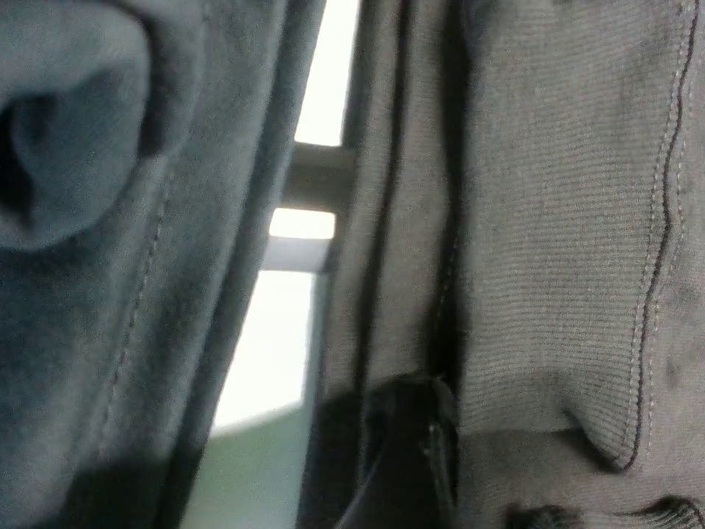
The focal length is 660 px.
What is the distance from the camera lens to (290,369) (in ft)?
0.343

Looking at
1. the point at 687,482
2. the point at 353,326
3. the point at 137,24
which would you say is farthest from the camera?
the point at 687,482

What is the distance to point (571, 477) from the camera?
13.0 cm

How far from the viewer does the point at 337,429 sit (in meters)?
0.108

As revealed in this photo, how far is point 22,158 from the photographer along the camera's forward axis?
6.9 cm

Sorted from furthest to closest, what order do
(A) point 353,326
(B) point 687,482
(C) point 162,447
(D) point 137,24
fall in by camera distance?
(B) point 687,482 → (A) point 353,326 → (C) point 162,447 → (D) point 137,24

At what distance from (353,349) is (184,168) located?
0.042 meters

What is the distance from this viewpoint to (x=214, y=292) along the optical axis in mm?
89

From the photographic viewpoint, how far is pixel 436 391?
11.2 centimetres

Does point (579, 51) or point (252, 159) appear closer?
point (252, 159)

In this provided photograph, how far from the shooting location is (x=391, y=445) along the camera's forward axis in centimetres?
9.6

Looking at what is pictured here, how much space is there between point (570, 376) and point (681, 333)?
0.035 metres

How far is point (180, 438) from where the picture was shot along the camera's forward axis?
3.53 inches

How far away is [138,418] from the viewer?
0.084 meters

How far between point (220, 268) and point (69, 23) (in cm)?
3.7

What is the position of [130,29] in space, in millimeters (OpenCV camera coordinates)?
(-22, -23, 65)

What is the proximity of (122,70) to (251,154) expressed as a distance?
2.4cm

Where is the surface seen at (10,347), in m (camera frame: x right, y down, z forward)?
(-0.037, 0.009, 0.073)

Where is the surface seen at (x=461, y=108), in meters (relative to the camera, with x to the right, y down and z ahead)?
(0.018, -0.026, 0.110)

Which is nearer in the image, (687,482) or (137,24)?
(137,24)

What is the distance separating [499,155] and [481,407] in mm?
44

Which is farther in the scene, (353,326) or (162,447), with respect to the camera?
(353,326)
